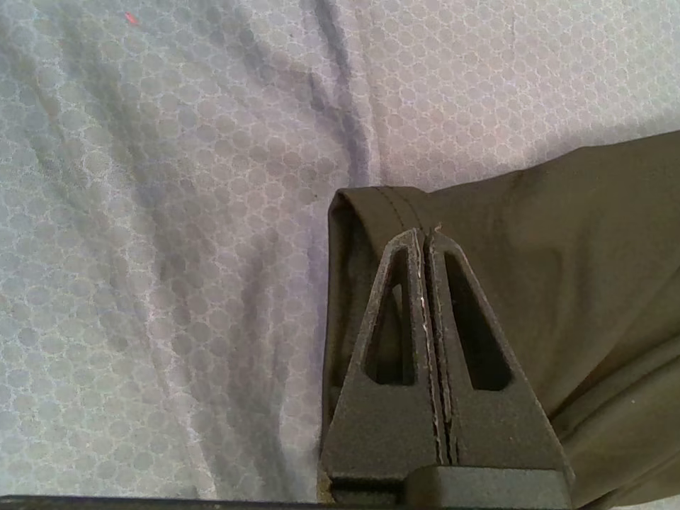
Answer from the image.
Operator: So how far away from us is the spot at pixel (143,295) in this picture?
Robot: about 140 millimeters
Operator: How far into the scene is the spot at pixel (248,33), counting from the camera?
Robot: about 184 millimeters
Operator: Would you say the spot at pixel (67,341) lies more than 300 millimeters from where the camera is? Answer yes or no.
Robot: no
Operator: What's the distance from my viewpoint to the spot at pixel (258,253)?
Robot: about 176 millimeters
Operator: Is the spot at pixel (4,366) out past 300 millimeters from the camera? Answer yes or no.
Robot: no
